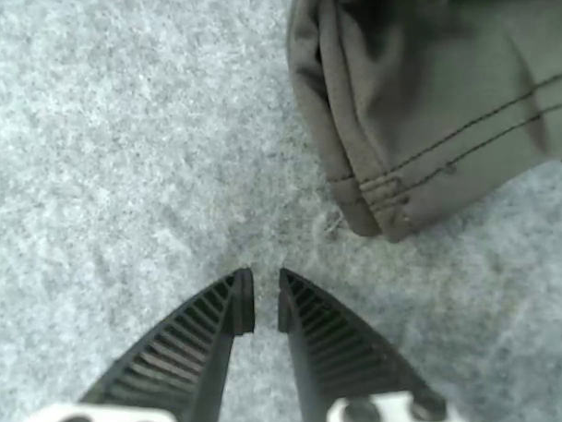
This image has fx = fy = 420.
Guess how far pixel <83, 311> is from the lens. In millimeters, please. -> The camera is 130 mm from pixel <83, 311>.
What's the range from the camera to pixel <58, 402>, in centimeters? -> It's about 13.2 cm away.
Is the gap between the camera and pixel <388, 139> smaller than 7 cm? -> No
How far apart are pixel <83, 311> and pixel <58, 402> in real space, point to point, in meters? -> Around 0.031 m.
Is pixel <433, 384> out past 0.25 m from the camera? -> No
